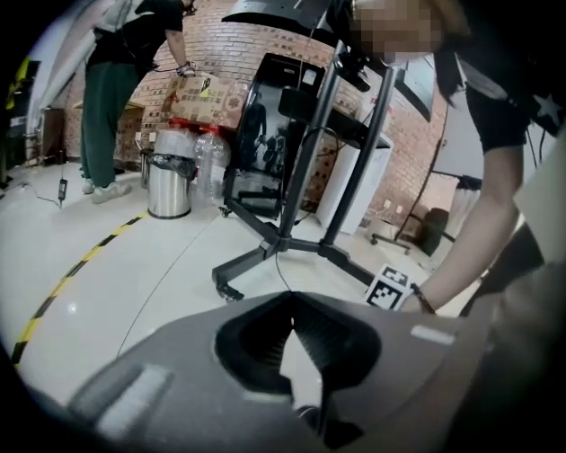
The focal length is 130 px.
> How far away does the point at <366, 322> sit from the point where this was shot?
Its depth is about 5.5 cm.
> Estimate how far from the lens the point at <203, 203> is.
Roughly 80.5 cm.
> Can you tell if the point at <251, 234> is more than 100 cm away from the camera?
no
